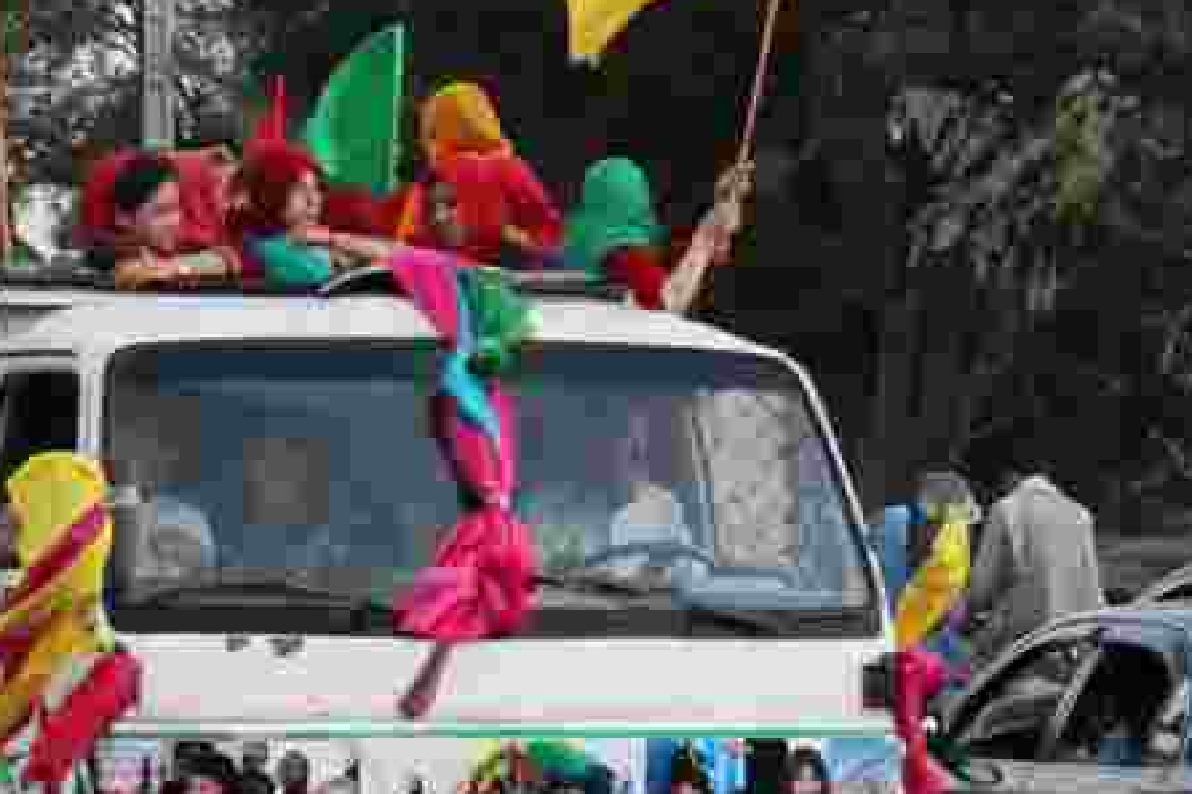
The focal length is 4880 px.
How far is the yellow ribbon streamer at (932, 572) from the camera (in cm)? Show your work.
Opposite edges: (971, 515), (902, 650)
Physical size ≈ 34.7 cm
Size in the image = √((971 - 902)² + (650 - 515)²) = 152 px
Depth = focal length × physical size / size in the image = 4880 × 34.7 / 152 = 1114.1 cm
